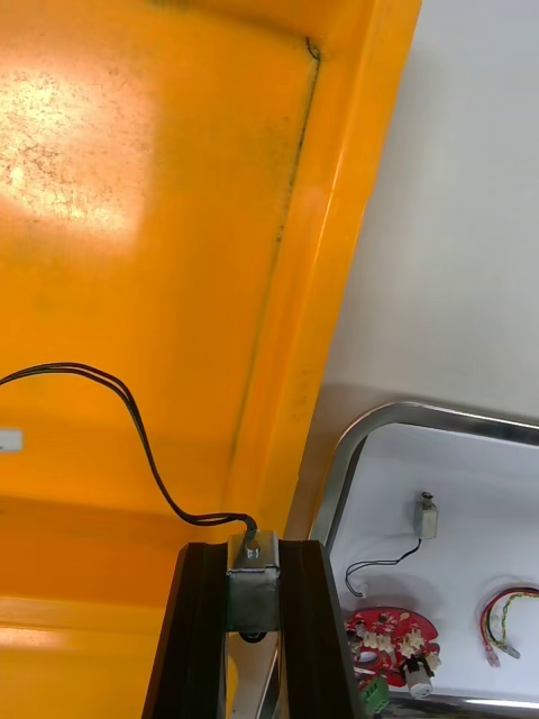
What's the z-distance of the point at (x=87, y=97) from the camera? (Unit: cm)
20.8 cm
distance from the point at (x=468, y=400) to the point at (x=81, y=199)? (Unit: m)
0.247 m
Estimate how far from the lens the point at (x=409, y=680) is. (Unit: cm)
29.6 cm
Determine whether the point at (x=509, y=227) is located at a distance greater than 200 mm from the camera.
yes
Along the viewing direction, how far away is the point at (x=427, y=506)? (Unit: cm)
27.7 cm
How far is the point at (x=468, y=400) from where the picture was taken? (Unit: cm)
27.0 cm
